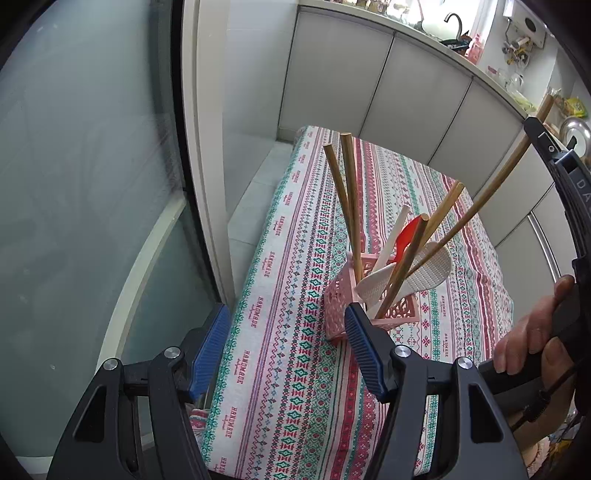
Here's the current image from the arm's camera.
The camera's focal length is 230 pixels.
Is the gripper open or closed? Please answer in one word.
Open
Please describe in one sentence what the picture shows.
A hand-held gripper with black and blue fingers is positioned before a cloth-covered table in a kitchen, on which a pink basket holds several utensils.
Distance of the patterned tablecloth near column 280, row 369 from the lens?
Roughly 242mm.
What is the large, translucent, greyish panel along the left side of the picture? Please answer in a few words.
A frosted glass door or partition
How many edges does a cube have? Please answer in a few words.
Twelve edges
